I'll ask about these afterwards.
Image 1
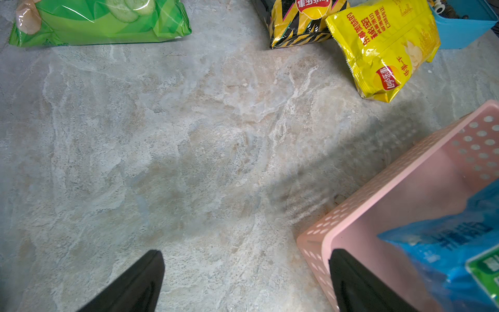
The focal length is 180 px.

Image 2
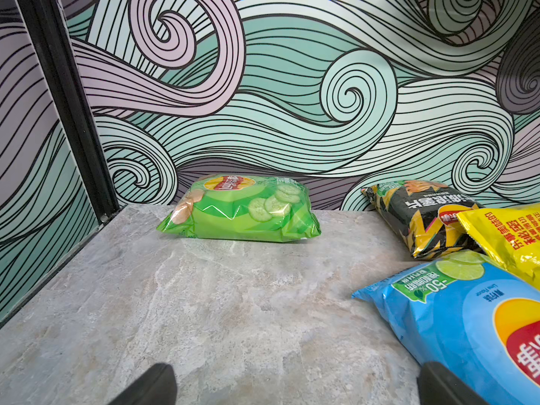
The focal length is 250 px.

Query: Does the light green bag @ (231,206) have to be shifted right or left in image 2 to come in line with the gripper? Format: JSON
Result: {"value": "right"}
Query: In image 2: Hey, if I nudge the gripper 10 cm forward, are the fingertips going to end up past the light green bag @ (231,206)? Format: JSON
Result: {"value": false}
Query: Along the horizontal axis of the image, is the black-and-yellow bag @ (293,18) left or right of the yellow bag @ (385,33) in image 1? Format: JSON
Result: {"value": "left"}
